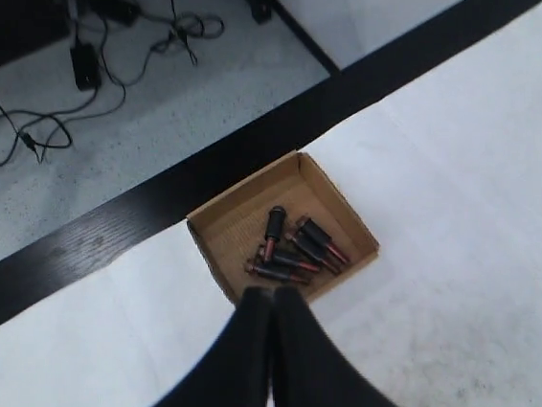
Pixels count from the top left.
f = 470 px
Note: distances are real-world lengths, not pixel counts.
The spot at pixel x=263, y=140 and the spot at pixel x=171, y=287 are 0.202 m apart.
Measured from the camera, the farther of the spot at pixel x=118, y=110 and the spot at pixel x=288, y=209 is the spot at pixel x=118, y=110.
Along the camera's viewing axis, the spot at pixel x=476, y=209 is 0.532 m out.
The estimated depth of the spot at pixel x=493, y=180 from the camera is 0.542 m.
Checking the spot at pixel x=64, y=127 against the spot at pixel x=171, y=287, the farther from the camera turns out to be the spot at pixel x=64, y=127.
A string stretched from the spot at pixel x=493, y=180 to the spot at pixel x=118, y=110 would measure 1.221 m.
